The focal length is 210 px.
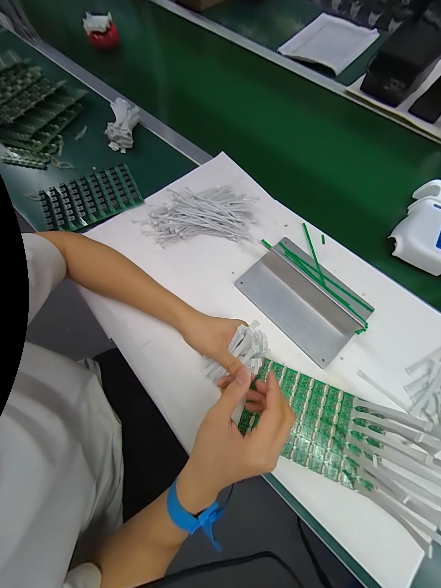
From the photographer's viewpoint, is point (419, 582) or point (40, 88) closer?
point (419, 582)

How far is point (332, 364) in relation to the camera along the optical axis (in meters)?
0.343

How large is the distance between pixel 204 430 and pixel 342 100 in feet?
2.831

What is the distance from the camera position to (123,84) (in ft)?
2.327

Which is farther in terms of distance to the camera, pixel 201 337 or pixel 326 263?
pixel 326 263

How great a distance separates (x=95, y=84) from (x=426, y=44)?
2.885 feet

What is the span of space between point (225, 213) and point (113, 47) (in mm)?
678

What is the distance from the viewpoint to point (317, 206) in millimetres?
726

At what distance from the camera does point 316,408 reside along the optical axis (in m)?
0.309

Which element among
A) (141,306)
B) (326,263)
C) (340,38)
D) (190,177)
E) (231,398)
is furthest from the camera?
(340,38)

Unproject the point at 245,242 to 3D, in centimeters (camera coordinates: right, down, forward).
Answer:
(4.8, -9.9, 41.1)

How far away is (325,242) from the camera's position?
414 mm

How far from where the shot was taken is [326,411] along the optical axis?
0.308m

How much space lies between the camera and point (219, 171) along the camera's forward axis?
0.469 meters

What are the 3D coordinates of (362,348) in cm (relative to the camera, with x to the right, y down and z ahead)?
(23.2, 9.0, 35.2)

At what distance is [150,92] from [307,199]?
614 millimetres

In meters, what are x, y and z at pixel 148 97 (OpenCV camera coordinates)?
(-0.238, -0.646, 0.707)

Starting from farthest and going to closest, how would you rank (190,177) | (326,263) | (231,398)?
(190,177)
(326,263)
(231,398)

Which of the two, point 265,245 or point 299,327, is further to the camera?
point 265,245

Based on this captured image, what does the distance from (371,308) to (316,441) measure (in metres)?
0.228

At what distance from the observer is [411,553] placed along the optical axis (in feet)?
0.905

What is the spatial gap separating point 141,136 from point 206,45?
496mm

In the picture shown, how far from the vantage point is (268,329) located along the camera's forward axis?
0.359 metres
